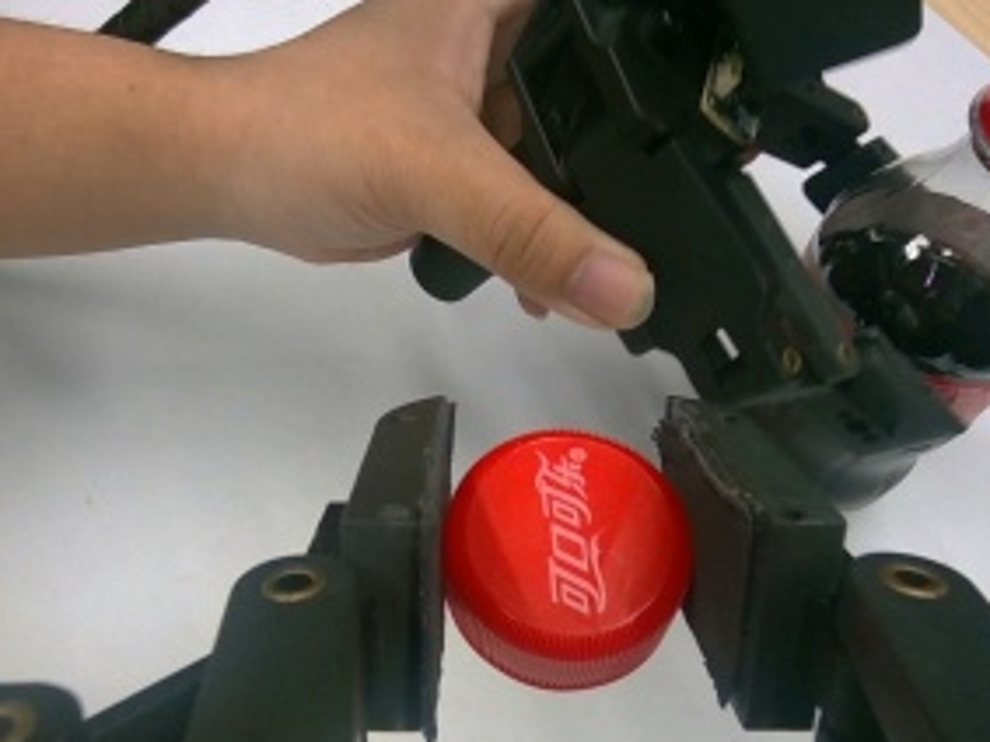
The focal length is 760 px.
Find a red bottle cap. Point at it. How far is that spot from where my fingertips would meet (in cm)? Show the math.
Where the fingertips would meet: pixel (548, 474), depth ≈ 11.2 cm
Red bottle cap: pixel (571, 561), depth ≈ 8.2 cm
Forward = object depth - fingertip depth = 8.2 - 11.2 = -3.0 cm
Right of the fingertips ≈ 0.0 cm
Down from the fingertips ≈ 0.7 cm
Total distance = sqrt(forward^2 + right^2 + down^2) = sqrt((-3.0)^2 + 0.0^2 + 0.7^2) = 3.1 cm
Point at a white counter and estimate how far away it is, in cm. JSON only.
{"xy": [183, 432], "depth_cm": 26.8}
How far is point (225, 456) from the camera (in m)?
0.26
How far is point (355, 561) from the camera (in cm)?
7.3
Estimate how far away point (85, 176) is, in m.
0.19
